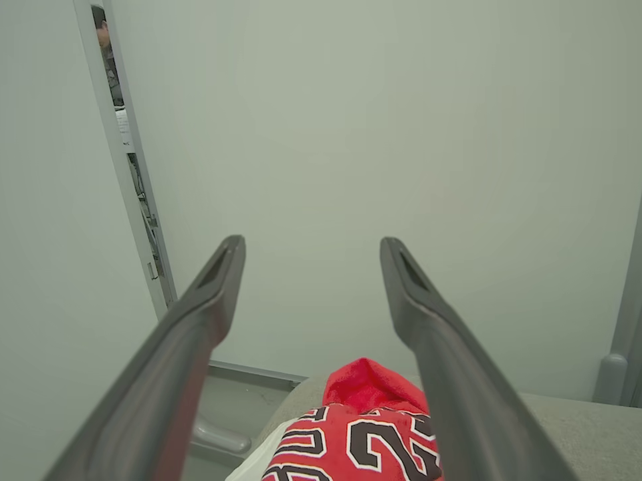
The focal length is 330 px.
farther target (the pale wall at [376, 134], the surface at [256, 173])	the surface at [256, 173]
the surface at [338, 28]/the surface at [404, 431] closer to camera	the surface at [404, 431]
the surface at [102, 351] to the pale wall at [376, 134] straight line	60 cm
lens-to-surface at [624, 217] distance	52 cm
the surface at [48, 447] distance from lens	45 cm
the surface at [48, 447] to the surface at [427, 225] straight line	70 cm
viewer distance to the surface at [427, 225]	61 cm
